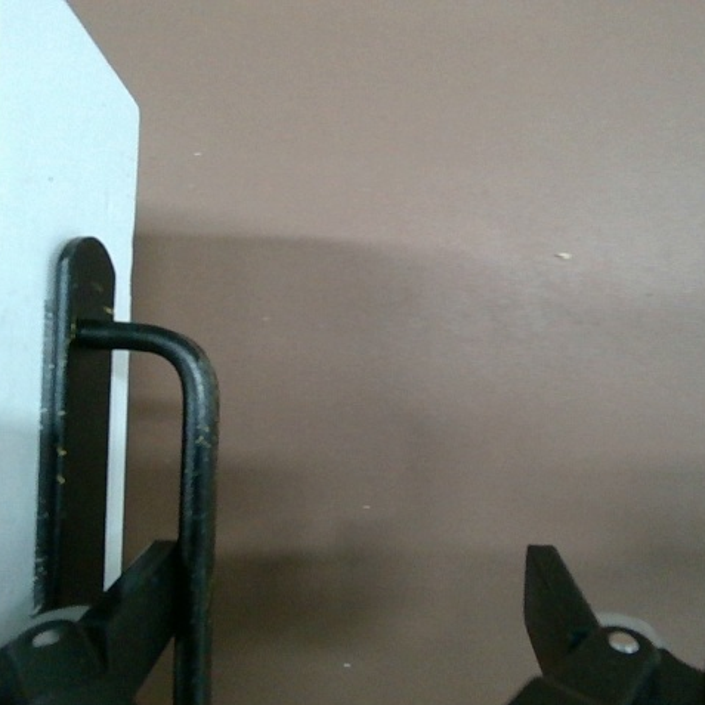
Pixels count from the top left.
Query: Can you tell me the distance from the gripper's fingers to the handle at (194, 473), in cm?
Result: 5.8
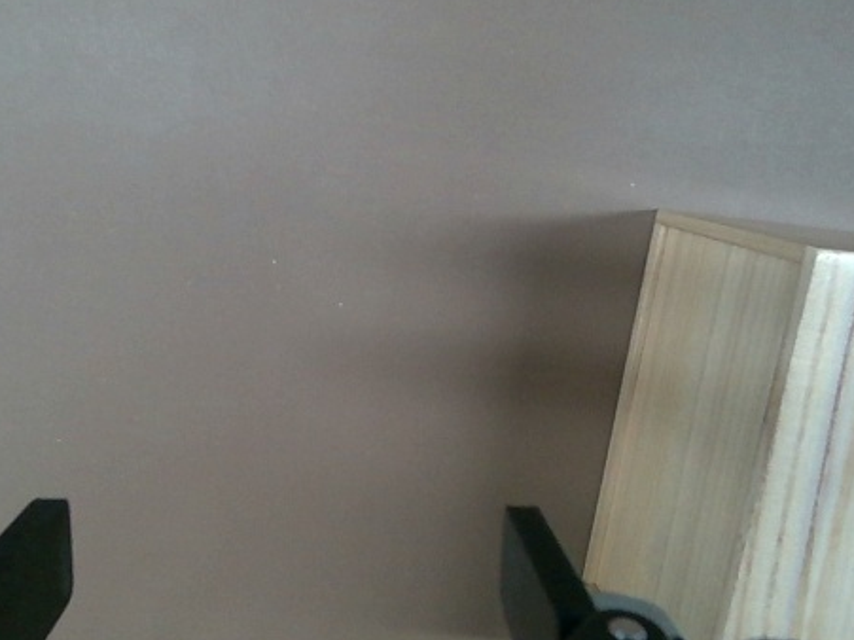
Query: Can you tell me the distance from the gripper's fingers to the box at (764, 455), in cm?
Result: 36.5
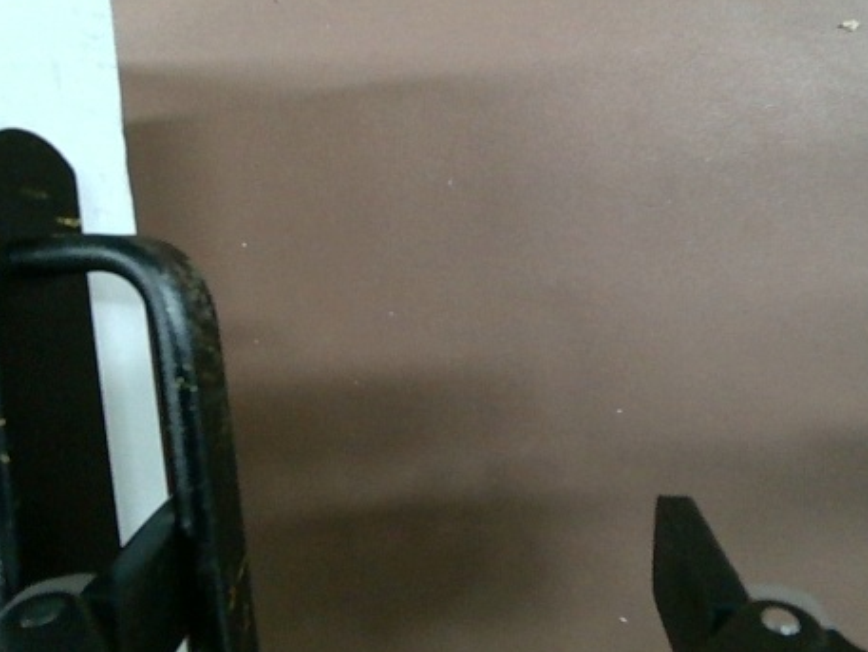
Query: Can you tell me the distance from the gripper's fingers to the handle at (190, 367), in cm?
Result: 6.8
